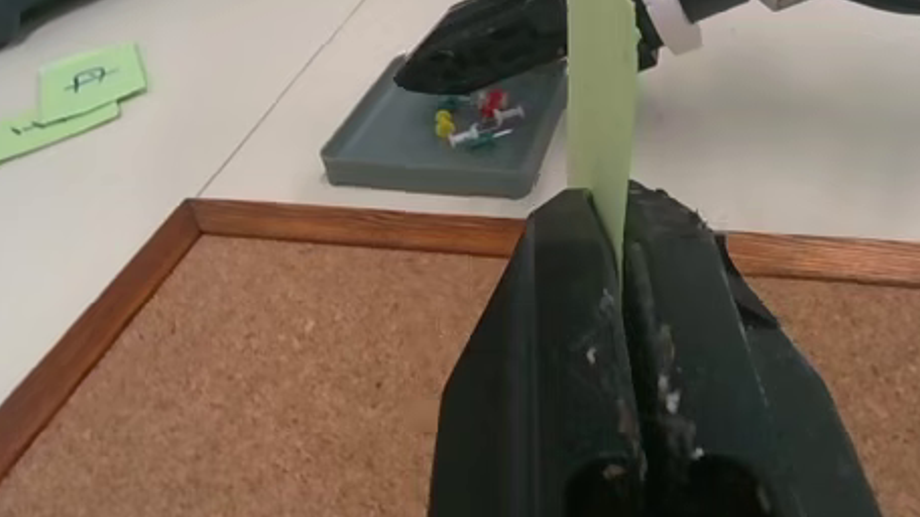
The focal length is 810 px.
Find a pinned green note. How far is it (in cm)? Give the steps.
Position in the image: (75, 85)
Edge pixels: (39, 97), (141, 66)
Size in the image = sqrt((141 - 39)**2 + (97 - 66)**2) = 107 px
True size ~ 5.7 cm
Distance from the camera = focal length * true size / size in the image = 810 * 5.7 / 107 = 43.1 cm
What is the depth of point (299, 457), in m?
0.210
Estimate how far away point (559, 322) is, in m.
0.067
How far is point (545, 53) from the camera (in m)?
0.300
